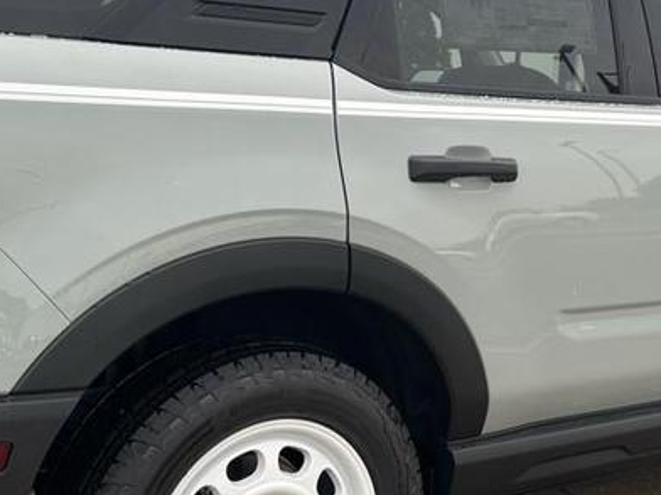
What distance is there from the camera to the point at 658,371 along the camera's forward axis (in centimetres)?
303

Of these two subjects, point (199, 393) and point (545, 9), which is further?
point (545, 9)

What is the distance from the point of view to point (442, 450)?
8.85 feet

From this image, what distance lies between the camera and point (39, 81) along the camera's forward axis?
80.6 inches

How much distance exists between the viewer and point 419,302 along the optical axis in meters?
2.49

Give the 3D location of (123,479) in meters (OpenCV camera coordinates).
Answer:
(-0.39, 0.44, 2.15)

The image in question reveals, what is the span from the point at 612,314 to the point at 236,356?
108cm

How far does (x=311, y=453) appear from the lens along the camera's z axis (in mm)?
2428

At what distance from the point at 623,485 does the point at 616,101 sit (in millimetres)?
1724

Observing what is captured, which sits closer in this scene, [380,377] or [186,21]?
[186,21]

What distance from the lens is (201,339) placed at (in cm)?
241

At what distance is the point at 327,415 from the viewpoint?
93.5 inches

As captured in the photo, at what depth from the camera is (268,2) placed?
238cm

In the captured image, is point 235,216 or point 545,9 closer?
point 235,216

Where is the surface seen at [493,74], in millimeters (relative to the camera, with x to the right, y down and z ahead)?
(397, -420, 2732)

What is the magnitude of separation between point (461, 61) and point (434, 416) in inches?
33.8

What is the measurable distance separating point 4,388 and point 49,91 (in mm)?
542

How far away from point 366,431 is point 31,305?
789 mm

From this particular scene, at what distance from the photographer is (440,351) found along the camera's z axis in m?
2.56

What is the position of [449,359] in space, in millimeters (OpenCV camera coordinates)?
(274, 259, 2575)

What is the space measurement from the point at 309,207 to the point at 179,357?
0.41 meters
